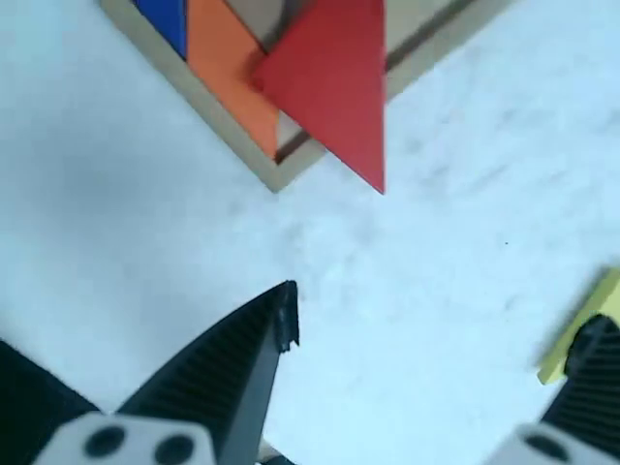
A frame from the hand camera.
Compared with the surface at (97, 15), the surface at (21, 279) is farther from the lens by 4.3 cm.
Ranking the surface at (168, 443) and the surface at (388, 243) by depth, the farther comes out as the surface at (388, 243).
Between the surface at (60, 278) and the surface at (168, 443), the distance is 17.8 cm.
Weighing the surface at (83, 104) against the surface at (60, 278) for camera distance, the nearer is the surface at (83, 104).
The camera's distance to the surface at (109, 148) comes out to 19.8 cm.
